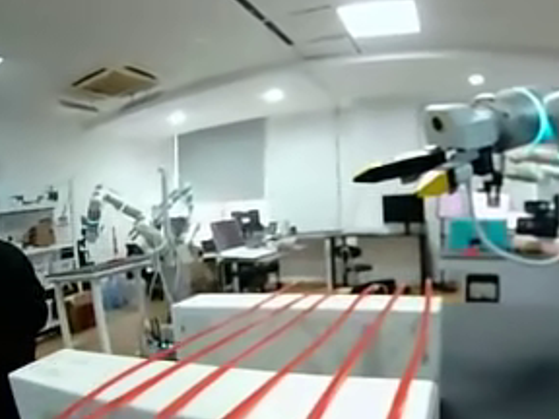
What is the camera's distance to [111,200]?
2715 mm

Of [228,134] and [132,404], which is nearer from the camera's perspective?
[132,404]

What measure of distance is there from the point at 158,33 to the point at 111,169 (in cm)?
276.5

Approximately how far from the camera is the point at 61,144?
15.667 feet

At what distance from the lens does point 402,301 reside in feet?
1.188

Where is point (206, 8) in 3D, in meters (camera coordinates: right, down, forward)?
(-0.628, -1.572, 2.895)

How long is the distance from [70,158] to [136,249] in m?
1.749

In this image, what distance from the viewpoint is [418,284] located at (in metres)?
4.602

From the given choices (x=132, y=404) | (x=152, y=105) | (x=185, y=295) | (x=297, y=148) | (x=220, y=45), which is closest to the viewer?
(x=132, y=404)

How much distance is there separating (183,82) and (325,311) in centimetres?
450.1

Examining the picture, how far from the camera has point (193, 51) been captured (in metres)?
3.680

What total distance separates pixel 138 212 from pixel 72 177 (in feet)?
8.999

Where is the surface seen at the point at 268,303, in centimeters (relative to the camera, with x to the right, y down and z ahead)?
(-1.1, 9.1, 39.7)

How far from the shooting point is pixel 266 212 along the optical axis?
562.0 centimetres

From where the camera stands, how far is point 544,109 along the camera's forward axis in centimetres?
51.8

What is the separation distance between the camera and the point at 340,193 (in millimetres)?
5267

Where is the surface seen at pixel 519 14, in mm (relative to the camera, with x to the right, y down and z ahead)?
(1777, -1758, 2721)

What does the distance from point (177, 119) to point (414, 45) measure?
3.121 metres

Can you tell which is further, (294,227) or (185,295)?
(294,227)

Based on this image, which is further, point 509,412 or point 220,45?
point 220,45

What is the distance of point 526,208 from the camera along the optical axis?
3515mm

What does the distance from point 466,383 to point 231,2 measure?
10.178ft

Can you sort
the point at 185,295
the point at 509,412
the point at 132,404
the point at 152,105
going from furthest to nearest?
the point at 152,105 → the point at 185,295 → the point at 509,412 → the point at 132,404
